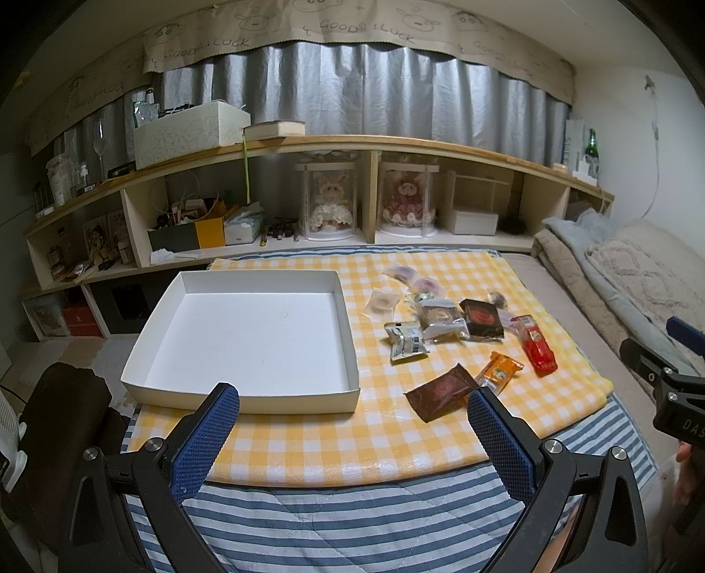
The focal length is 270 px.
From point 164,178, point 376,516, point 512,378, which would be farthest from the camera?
point 164,178

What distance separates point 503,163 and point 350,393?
2.308ft

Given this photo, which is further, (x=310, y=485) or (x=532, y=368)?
(x=532, y=368)

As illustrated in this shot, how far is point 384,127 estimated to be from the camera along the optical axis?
77.6cm

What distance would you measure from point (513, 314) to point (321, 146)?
54.7 centimetres

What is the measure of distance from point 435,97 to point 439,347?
34.39 inches

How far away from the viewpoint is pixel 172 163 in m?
0.490

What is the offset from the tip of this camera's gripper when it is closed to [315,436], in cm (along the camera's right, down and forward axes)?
(-4.5, 11.4, 16.0)

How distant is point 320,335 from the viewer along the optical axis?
0.424 m

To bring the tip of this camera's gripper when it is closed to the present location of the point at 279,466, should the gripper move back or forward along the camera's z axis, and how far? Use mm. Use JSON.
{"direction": "forward", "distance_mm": 115}

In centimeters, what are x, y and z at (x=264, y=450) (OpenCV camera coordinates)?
(-10.0, 15.9, 26.3)

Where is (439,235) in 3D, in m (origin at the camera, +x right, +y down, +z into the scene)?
(0.255, -0.216, 0.776)

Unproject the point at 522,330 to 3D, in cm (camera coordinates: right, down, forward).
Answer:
(30.7, 4.3, 43.3)

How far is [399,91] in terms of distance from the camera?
70.5 centimetres

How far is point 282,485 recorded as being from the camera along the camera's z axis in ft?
0.763

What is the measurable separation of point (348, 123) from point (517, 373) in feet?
2.830

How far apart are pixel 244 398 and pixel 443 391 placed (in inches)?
9.66

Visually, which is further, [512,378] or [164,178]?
[164,178]

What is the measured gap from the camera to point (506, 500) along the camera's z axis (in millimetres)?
215

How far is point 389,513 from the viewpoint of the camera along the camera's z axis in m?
0.218

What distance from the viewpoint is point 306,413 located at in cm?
31.3

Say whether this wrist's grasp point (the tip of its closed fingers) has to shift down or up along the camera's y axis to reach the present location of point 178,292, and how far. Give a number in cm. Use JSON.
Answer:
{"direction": "up", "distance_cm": 6.2}

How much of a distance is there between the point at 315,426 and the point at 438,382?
0.558ft

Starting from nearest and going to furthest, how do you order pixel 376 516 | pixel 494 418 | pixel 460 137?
pixel 494 418
pixel 376 516
pixel 460 137

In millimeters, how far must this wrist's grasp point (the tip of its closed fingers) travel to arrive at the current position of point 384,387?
246

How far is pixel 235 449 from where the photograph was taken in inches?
10.15

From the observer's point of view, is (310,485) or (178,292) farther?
(178,292)
